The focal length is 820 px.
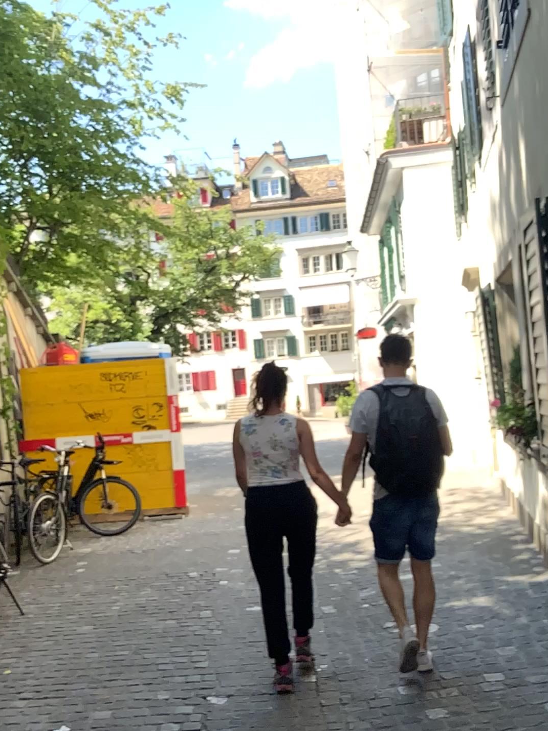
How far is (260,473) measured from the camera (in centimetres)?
431

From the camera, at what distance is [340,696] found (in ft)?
13.1

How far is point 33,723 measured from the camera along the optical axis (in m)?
3.87

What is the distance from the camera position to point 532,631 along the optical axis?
14.9 feet

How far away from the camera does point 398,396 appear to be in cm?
409

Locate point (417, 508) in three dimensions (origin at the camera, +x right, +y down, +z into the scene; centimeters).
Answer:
(73, 73, 414)

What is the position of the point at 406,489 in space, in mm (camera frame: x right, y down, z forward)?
(661, 621, 4089)

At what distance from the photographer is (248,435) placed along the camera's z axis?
14.3ft

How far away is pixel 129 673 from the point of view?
14.8 feet

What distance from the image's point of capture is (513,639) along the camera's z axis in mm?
4462

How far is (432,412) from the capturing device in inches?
161

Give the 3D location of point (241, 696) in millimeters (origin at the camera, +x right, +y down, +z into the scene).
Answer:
(-166, 1658, 4069)
